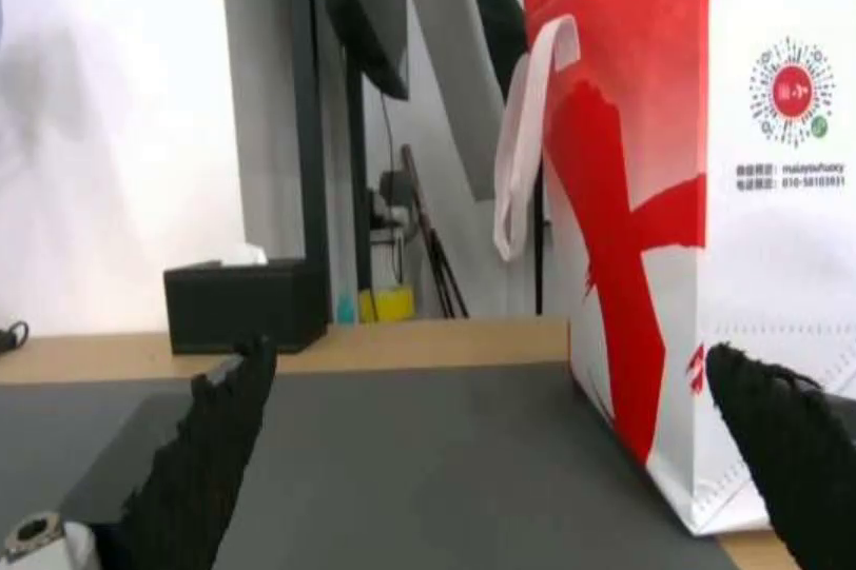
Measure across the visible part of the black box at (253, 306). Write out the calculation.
True size ≈ 22.0 cm
Edges: (167, 309), (325, 304)
Size in pixels = sqrt((325 - 167)^2 + (309 - 304)^2) = 158 px
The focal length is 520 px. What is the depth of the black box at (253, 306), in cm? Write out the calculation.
Distance from the camera = focal length * true size / size in pixels = 520 * 22.0 / 158 = 72.4 cm
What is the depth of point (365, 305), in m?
1.098
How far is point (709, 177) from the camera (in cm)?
28.2
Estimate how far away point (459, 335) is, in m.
0.776
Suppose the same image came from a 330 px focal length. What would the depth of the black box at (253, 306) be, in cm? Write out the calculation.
Distance from the camera = focal length * true size / size in pixels = 330 * 22.0 / 158 = 45.9 cm
